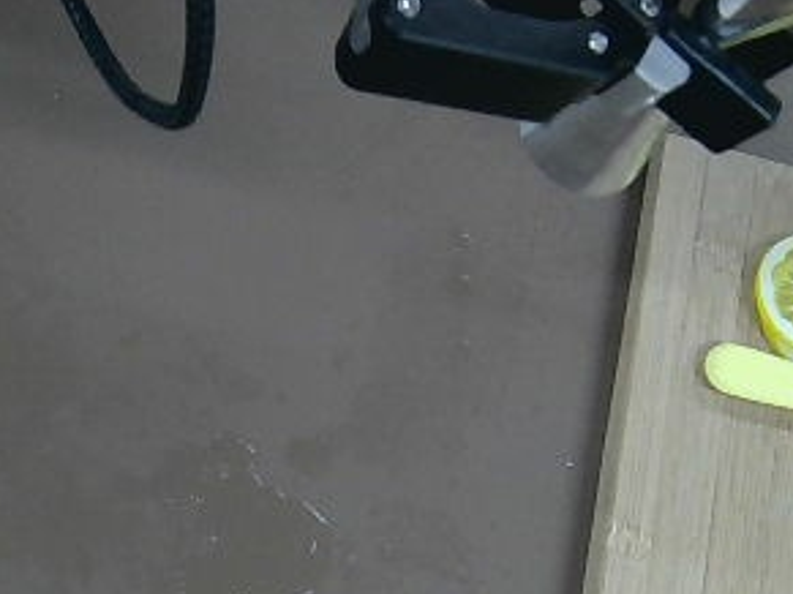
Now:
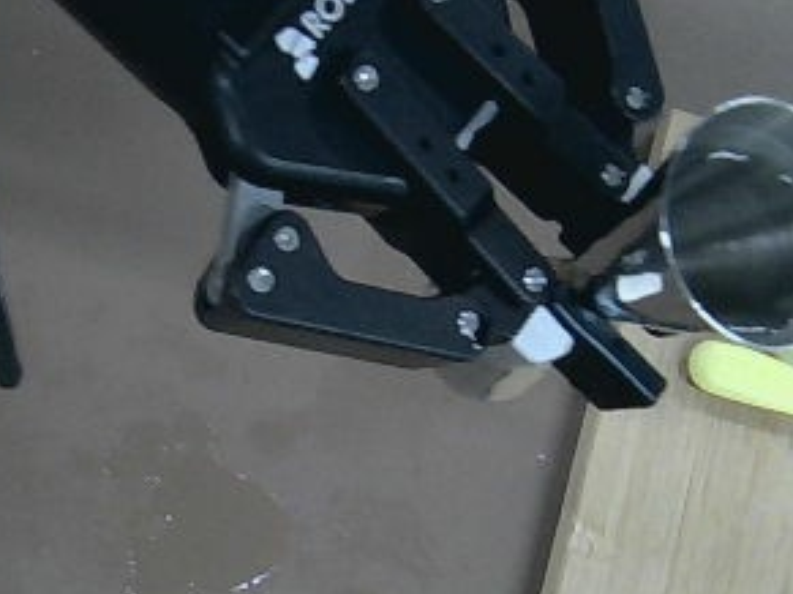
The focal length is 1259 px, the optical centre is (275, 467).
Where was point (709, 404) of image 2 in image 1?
[727, 405]
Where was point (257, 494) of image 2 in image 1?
[300, 511]
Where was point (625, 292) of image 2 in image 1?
moved
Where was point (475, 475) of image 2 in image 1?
[509, 484]
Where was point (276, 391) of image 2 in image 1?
[312, 411]
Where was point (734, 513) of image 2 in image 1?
[761, 508]
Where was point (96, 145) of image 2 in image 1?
[123, 183]
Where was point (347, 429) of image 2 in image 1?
[383, 445]
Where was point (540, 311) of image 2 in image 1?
moved
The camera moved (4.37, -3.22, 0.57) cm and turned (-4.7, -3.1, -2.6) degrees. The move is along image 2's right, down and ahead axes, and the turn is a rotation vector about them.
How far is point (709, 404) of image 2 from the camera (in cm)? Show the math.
Same point in image 1: (727, 405)
Lens distortion: small
Without the rotation = (727, 405) rotated by (4.7, 3.1, 2.6) degrees = (814, 321)
Shift in x = 814 - 709 = 105 px
Pixels from centre = 814 - 275 = 539 px
Depth = (focal length * move right - pixels from centre * move ahead) / shift = (1259 * 4.37 - 539 * 0.57) / 105 = (5501.83 - 307.23) / 105 = 5194.6 / 105 = 49.5 cm
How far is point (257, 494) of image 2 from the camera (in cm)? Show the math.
Same point in image 1: (300, 511)
Lens distortion: small
Without the rotation = (300, 511) rotated by (4.7, 3.1, 2.6) degrees = (369, 410)
Shift in x = 369 - 257 = 112 px
Pixels from centre = 369 - 275 = 94 px
Depth = (focal length * move right - pixels from centre * move ahead) / shift = (1259 * 4.37 - 94 * 0.57) / 112 = (5501.83 - 53.58) / 112 = 5448.25 / 112 = 48.6 cm
